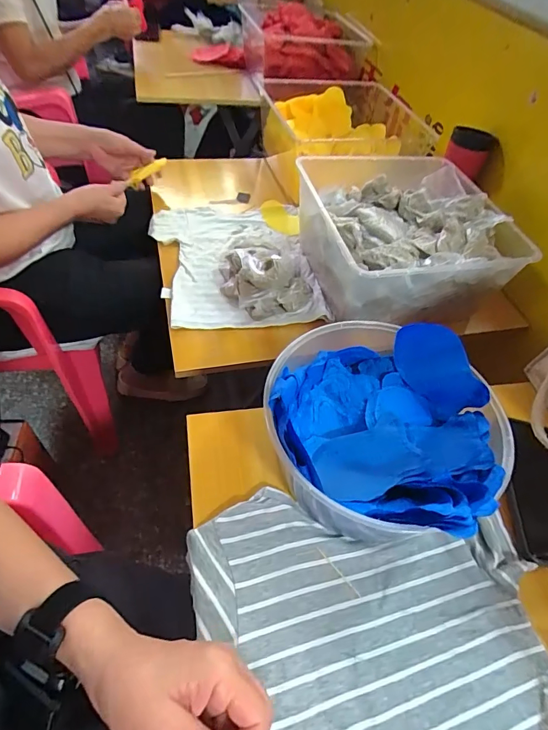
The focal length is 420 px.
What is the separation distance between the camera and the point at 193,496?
1.424 feet

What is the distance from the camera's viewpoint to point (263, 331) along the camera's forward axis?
0.640m

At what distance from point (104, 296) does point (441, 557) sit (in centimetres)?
62.8

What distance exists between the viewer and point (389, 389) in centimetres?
45.7

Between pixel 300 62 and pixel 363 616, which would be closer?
pixel 363 616

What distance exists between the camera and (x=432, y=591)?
386mm

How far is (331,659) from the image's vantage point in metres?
0.344

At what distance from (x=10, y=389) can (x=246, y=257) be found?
32.58 inches

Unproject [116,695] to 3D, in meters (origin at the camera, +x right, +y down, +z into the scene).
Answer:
(-0.097, 0.203, 0.256)

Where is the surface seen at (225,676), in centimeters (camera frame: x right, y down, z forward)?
(-3.0, 19.6, 26.3)

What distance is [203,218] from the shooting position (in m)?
0.797

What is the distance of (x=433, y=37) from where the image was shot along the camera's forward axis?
3.183 ft

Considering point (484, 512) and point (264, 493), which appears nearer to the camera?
point (484, 512)

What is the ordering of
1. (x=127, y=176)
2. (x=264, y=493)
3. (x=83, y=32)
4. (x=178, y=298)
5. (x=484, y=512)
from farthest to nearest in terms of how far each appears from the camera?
(x=83, y=32), (x=127, y=176), (x=178, y=298), (x=264, y=493), (x=484, y=512)

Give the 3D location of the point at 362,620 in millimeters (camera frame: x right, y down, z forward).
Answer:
(78, 224, 365)

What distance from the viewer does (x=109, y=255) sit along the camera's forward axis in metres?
0.773

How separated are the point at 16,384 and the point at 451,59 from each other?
4.478 ft

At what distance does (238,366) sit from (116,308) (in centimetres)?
27.2

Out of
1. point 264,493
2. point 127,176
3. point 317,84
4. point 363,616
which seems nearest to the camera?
point 363,616

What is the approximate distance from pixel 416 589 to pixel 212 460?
23.4 cm

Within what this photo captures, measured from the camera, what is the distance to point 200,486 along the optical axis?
43.8 cm

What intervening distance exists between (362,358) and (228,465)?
0.195m
